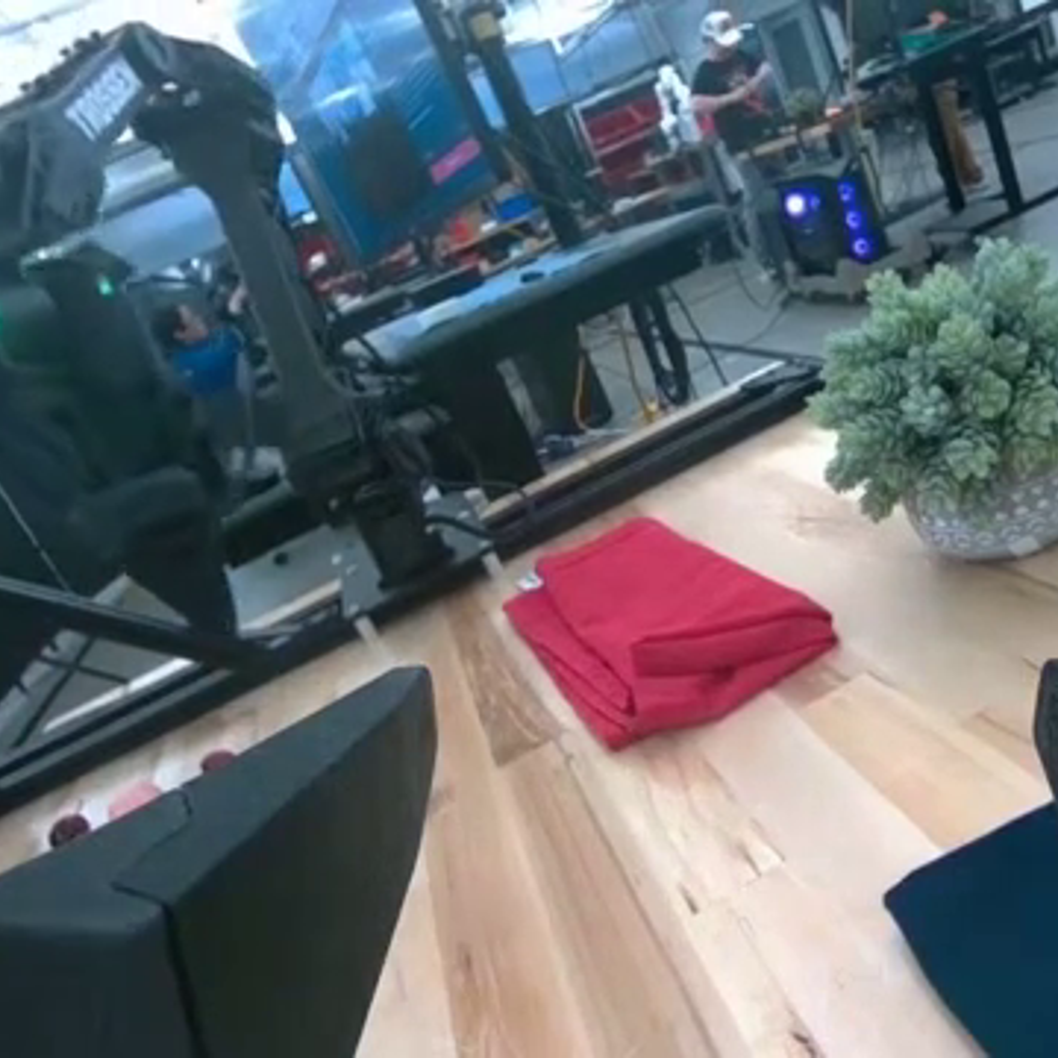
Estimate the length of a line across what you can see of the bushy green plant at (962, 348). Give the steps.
True span ≈ 10.2 cm
Edge pixels: (938, 269), (1003, 482)
Span in pixels = √((1003 - 938)² + (482 - 269)²) = 223 px
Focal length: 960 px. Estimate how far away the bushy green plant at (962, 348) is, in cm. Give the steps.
Distance = focal length × true span / span in pixels = 960 × 10.2 / 223 = 43.9 cm
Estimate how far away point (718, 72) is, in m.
4.037
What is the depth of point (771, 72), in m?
4.015
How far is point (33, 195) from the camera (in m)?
0.459
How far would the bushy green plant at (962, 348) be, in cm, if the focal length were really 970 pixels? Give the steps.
Distance = focal length × true span / span in pixels = 970 × 10.2 / 223 = 44.4 cm
